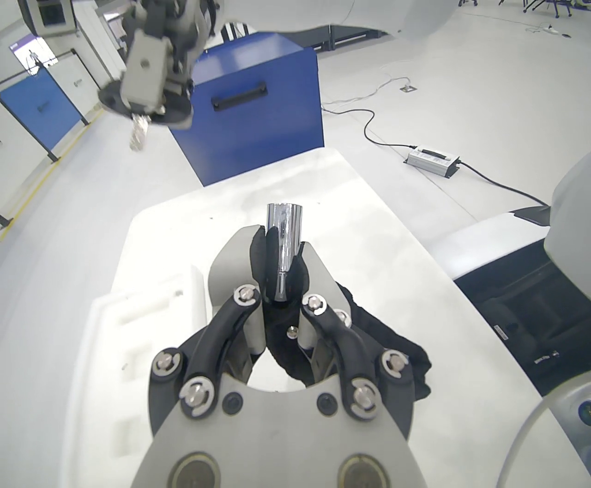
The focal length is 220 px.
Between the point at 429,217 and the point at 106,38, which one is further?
the point at 106,38

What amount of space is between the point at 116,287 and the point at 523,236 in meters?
1.038

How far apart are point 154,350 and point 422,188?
1473mm

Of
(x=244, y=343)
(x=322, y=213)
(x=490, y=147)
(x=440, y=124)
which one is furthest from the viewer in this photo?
(x=440, y=124)

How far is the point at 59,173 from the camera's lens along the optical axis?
2813 mm

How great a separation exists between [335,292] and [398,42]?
4561 mm

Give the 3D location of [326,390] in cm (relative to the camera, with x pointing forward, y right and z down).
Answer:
(6.2, 1.2, 4.1)

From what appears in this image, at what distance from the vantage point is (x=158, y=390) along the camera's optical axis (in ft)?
0.208

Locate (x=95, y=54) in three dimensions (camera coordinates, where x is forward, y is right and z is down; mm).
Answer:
(3920, -3701, -3837)

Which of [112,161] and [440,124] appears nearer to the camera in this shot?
[440,124]

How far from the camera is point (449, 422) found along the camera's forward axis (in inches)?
8.72

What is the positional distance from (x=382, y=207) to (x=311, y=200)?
14.7 centimetres

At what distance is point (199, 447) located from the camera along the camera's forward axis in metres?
0.050

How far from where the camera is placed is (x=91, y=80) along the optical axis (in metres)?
4.186

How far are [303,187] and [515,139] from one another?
1786 mm

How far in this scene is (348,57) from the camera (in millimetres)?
3026

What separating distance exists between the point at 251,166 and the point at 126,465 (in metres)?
0.677

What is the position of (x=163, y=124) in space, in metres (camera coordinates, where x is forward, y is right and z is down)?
(0.147, -0.081, -0.085)

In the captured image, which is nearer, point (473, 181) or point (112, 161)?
point (473, 181)

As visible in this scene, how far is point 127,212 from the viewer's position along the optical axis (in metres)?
1.777

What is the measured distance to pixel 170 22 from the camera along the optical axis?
0.136m

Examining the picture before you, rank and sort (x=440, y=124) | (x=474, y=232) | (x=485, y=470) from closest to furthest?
(x=485, y=470)
(x=474, y=232)
(x=440, y=124)

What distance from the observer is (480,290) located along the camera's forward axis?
597mm
